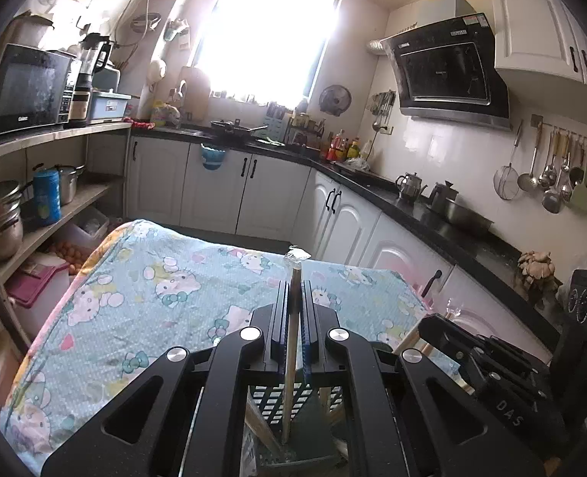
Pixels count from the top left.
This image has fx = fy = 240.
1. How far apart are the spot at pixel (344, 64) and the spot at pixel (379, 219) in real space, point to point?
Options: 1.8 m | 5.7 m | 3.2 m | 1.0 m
1.8 m
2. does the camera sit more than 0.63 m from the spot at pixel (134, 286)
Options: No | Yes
No
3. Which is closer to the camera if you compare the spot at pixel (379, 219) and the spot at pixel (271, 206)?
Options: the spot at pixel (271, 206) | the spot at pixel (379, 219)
the spot at pixel (379, 219)
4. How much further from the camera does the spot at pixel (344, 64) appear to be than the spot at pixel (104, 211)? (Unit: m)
0.5 m
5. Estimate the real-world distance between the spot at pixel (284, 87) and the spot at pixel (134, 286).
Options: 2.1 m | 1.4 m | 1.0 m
2.1 m
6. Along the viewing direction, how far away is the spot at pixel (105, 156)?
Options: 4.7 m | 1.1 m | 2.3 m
1.1 m
